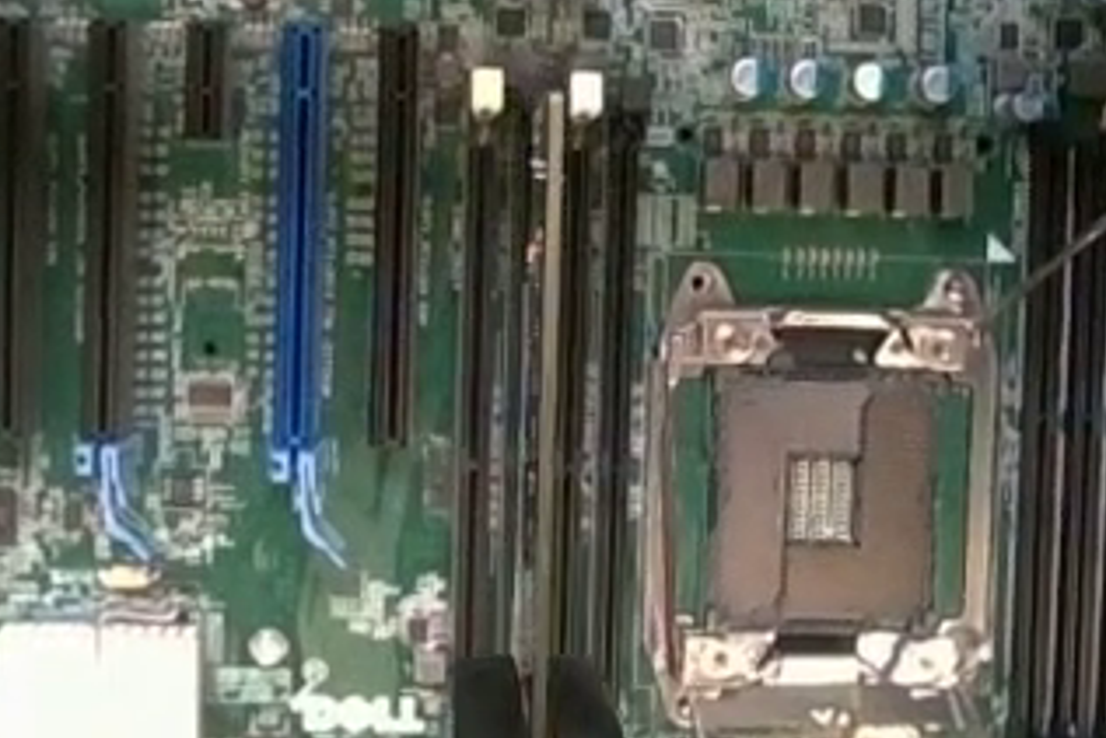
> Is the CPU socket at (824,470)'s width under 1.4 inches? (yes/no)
No
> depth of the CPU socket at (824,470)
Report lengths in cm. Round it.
30
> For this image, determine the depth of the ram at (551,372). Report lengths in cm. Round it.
30
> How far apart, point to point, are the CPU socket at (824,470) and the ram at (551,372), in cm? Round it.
6
